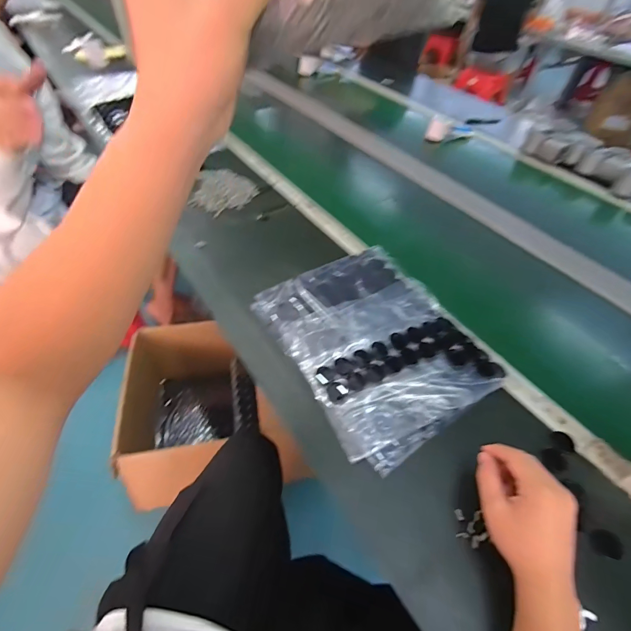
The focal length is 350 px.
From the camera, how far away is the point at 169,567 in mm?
496

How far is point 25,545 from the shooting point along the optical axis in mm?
907

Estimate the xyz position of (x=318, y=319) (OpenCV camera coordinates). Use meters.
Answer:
(0.005, 0.006, 0.594)

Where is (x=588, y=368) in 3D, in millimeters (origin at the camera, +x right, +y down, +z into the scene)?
(641, 124, 831)

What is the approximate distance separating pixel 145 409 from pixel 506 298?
1.171 m

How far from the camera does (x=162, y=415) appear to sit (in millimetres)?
1162

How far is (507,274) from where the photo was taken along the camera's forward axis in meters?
1.042

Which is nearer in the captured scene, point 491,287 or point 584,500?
point 584,500

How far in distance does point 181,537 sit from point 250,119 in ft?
6.110

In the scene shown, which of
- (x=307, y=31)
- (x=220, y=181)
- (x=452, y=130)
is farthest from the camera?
(x=452, y=130)

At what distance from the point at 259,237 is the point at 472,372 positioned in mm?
507

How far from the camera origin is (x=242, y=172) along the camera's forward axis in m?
0.891

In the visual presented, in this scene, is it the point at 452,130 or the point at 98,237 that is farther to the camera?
the point at 452,130

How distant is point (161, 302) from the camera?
1.251m

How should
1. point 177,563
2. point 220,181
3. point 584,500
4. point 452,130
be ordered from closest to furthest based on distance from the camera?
point 584,500 < point 177,563 < point 220,181 < point 452,130

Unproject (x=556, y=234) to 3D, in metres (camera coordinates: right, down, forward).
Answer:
(0.755, -0.253, 1.107)

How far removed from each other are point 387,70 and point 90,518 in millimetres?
2237

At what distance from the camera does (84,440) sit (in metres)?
1.009

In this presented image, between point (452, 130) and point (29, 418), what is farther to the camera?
point (452, 130)

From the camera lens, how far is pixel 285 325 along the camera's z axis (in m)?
0.579

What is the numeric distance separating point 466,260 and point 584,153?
0.421 metres

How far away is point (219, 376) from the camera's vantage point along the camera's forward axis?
3.963 feet

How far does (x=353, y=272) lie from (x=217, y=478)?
432 mm
